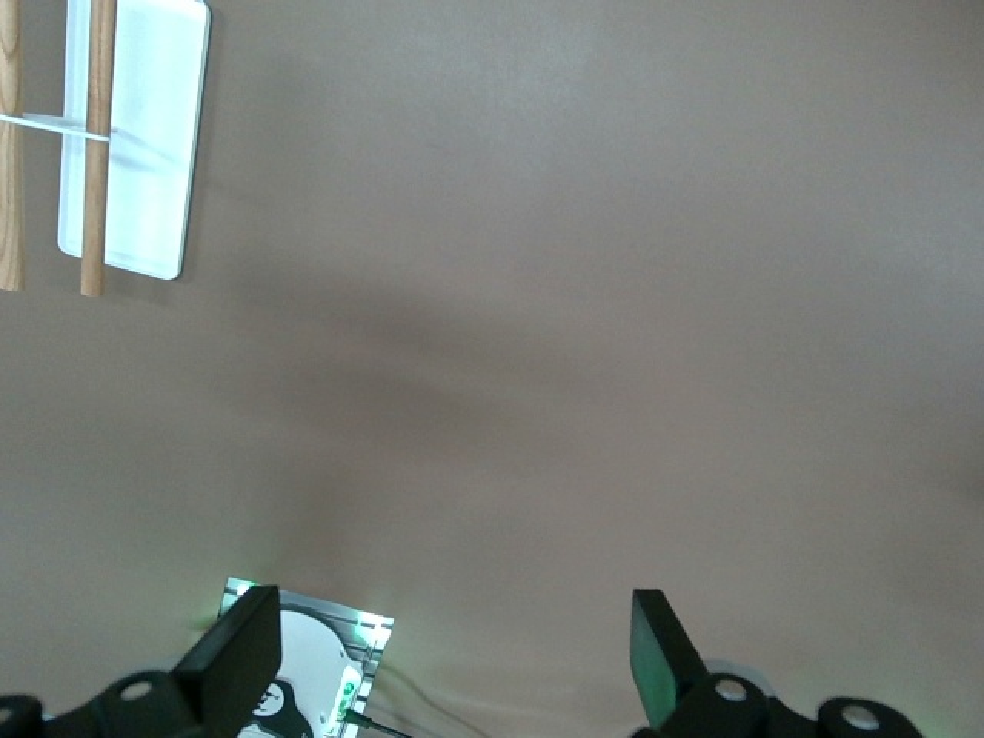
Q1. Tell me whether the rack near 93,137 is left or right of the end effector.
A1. Left

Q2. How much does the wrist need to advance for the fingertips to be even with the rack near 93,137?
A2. 0.268 meters

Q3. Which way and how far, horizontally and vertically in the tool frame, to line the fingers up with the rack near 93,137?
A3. 0.273 meters left, 0.207 meters up

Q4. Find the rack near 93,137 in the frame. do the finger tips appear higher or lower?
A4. Lower

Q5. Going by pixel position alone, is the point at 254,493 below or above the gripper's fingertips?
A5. Above

